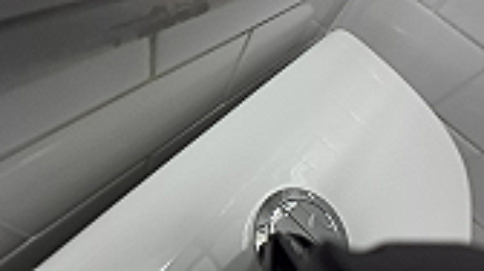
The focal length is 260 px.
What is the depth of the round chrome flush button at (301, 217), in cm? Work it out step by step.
Physical span ≈ 5.9 cm
Edges: (256, 219), (337, 217)
Span in pixels = √((337 - 256)² + (219 - 217)²) = 81 px
Depth = focal length × physical span / span in pixels = 260 × 5.9 / 81 = 18.9 cm
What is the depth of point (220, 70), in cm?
20.3
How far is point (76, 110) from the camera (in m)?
0.11
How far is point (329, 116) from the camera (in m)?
0.25
